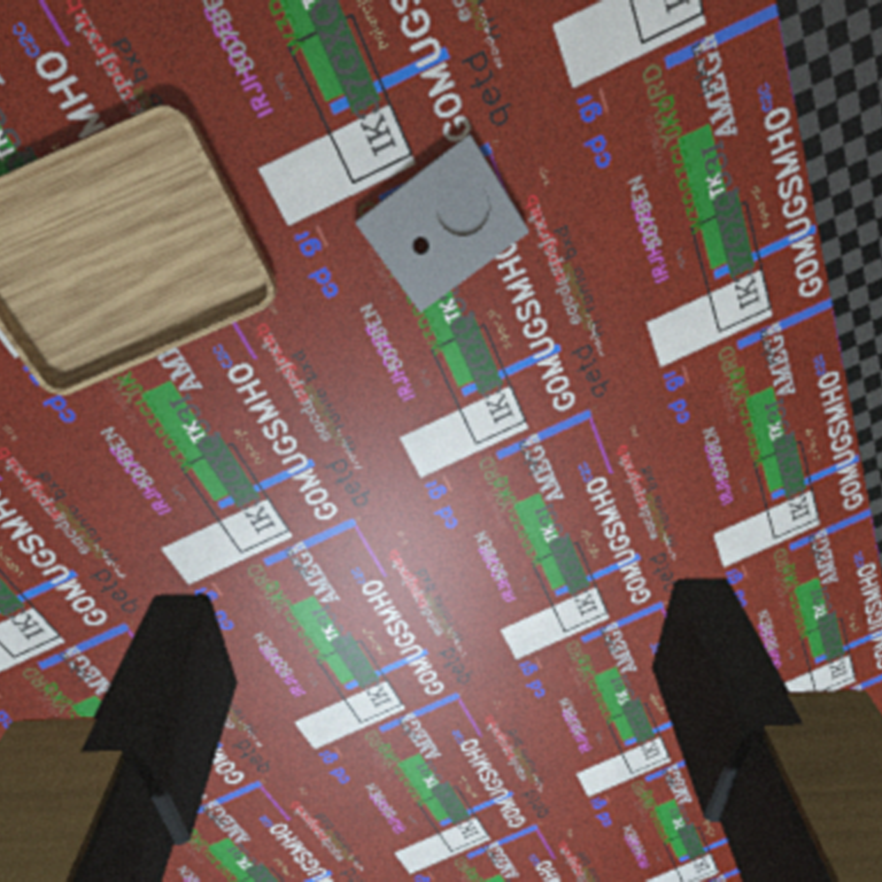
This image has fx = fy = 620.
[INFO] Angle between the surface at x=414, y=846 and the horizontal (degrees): 0
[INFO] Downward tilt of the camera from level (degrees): 68
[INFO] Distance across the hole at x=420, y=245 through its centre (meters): 0.010
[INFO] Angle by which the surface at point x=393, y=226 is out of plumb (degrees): 90
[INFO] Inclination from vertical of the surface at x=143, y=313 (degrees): 90
